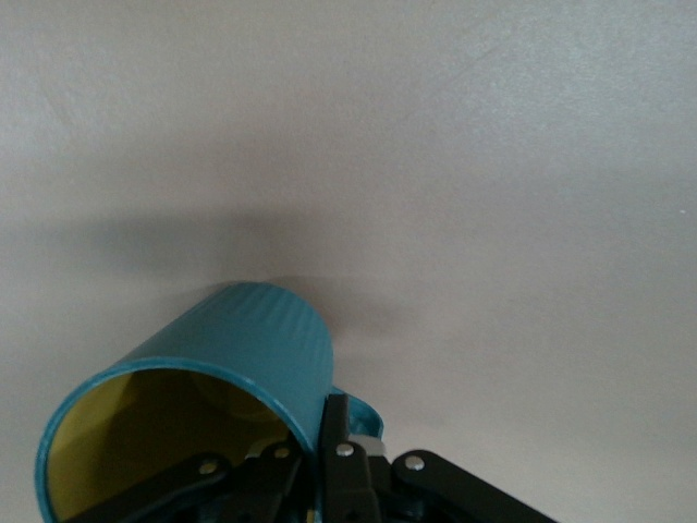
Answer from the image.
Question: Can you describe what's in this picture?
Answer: A blue cup with a yellow interior lies tipped on its side on a plain pale surface, with your black gripper fingers at its rim and handle.

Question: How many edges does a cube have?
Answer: Twelve edges

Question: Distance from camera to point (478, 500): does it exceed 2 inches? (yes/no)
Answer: Yes.

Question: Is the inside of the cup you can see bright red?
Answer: No, the inside of the cup is yellow.

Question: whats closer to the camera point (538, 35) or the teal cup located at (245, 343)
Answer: teal cup located at (245, 343)

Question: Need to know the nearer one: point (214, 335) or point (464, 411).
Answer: point (214, 335)

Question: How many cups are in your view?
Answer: There is one cup.

